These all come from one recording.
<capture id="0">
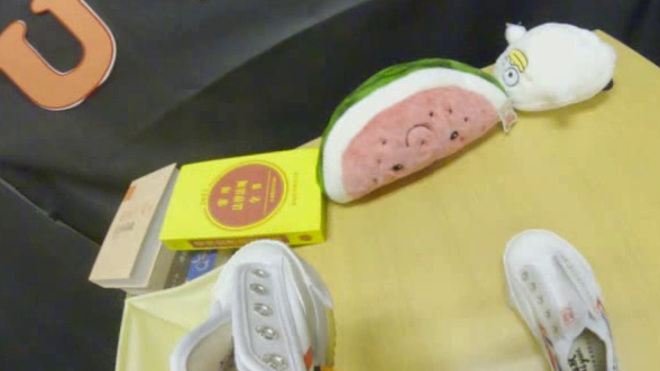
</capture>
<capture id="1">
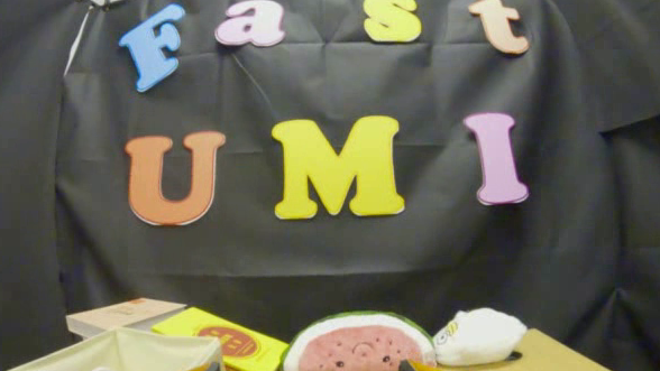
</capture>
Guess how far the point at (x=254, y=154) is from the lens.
About 1029 millimetres.
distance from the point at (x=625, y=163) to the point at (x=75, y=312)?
About 1869 millimetres.
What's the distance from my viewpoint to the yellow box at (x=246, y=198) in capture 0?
About 552 millimetres.
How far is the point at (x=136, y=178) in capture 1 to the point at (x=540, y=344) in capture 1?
About 1242 millimetres.
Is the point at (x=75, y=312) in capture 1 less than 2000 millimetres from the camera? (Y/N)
Y.
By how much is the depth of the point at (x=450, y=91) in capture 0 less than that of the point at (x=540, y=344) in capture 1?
206 millimetres.
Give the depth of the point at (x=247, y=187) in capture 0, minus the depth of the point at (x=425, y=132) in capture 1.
-444 millimetres.
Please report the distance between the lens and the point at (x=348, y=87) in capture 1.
About 1033 millimetres.
